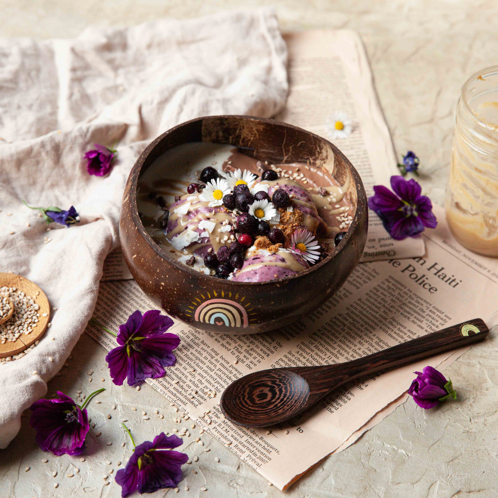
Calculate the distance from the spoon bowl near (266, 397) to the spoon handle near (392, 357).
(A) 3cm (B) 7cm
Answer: (B)
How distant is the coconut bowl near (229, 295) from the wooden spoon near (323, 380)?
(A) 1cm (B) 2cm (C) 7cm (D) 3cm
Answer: (C)
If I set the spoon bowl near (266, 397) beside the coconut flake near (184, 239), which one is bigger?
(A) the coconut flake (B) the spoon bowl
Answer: (B)
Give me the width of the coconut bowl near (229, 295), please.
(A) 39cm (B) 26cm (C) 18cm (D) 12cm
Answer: (D)
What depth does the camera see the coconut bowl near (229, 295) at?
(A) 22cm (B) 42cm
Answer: (B)
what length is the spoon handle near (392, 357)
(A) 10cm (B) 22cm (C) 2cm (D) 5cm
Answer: (A)
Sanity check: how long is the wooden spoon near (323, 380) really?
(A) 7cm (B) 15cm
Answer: (B)
